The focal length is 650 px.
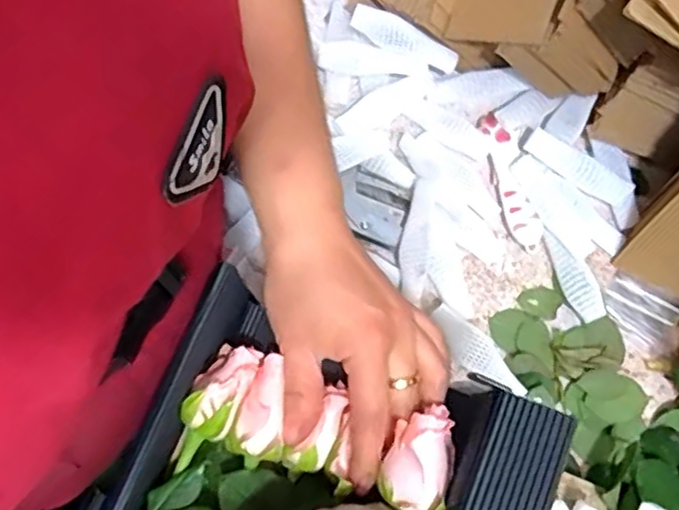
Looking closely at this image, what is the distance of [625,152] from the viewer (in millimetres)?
538

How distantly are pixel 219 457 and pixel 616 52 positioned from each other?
393 millimetres

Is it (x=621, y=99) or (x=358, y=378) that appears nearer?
(x=358, y=378)

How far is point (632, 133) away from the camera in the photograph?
521 millimetres

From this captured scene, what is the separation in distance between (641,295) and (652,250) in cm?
3.8

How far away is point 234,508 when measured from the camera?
0.333 meters

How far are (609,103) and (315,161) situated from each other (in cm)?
28.6

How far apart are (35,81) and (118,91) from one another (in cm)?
2.6

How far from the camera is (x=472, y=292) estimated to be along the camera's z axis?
0.520 metres

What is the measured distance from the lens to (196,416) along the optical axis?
0.328 meters

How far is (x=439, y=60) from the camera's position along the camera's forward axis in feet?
1.723

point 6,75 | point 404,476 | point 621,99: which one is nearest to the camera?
point 6,75

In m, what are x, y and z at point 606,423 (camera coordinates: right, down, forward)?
(0.202, 0.127, 0.495)

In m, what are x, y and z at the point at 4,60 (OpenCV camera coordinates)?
(-0.080, -0.046, 0.156)

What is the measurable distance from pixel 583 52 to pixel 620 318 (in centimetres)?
20.7

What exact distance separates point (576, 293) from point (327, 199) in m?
0.257

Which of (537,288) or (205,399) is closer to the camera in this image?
(205,399)

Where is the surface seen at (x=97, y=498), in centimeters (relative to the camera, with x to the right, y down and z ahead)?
(-17.6, 17.7, 47.6)

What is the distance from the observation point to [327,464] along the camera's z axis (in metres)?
0.342

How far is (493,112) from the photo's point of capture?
53.8 centimetres

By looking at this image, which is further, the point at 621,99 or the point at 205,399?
the point at 621,99

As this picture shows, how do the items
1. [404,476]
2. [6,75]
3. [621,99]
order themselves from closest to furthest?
[6,75], [404,476], [621,99]

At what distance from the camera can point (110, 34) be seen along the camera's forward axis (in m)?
0.182
